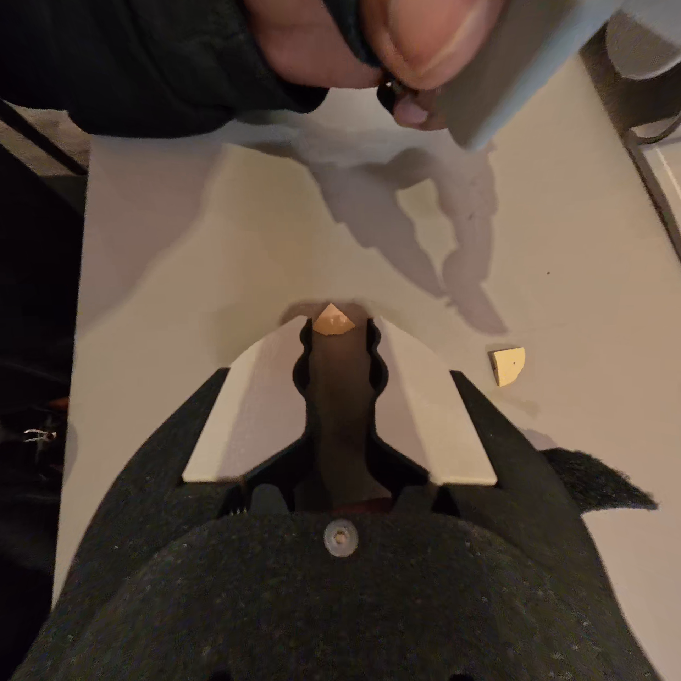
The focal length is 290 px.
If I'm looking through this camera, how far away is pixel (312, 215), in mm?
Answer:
About 161 mm from the camera.
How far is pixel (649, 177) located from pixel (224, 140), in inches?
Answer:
Around 9.2 in, point to point.
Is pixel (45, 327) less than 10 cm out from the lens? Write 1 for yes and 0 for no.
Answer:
0
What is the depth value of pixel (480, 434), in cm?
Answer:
Estimated at 7.3 cm.
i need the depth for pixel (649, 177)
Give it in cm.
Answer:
Depth: 14.5 cm.
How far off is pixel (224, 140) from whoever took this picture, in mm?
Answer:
Approximately 175 mm.
